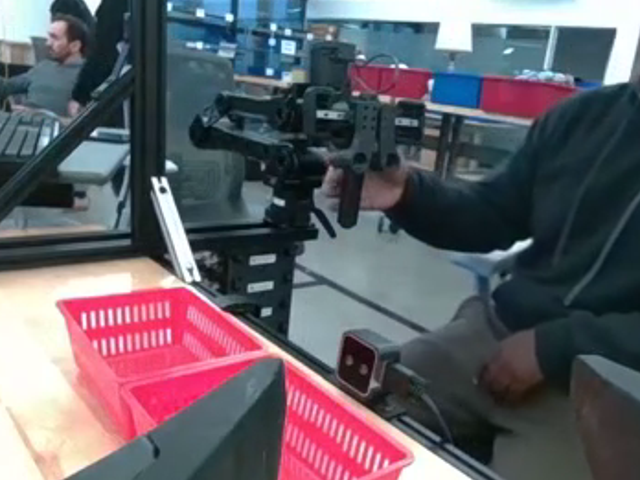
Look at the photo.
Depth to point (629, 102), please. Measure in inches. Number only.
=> 25.5
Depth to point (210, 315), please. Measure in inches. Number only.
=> 20.6
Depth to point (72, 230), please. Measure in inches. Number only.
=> 32.1
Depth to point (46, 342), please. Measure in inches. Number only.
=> 21.5
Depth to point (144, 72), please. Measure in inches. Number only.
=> 29.3
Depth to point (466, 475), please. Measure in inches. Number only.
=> 16.0
